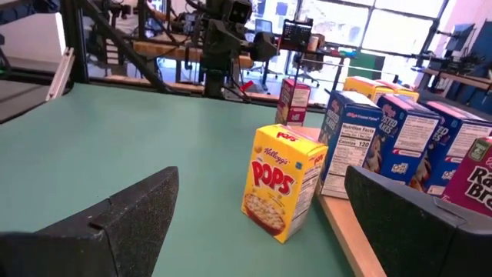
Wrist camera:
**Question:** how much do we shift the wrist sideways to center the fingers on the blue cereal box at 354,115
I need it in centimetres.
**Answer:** right by 10.7 centimetres

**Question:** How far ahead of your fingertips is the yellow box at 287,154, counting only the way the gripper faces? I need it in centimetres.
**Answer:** ~15.1 centimetres

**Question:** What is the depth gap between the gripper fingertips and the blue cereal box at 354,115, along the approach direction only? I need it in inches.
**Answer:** ~6.8 inches

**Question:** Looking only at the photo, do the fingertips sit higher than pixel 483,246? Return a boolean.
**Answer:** true

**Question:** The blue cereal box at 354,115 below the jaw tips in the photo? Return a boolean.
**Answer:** false

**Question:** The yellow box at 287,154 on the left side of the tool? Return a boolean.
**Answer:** false

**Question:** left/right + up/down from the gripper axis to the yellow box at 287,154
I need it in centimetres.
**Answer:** right by 3.2 centimetres and down by 5.4 centimetres

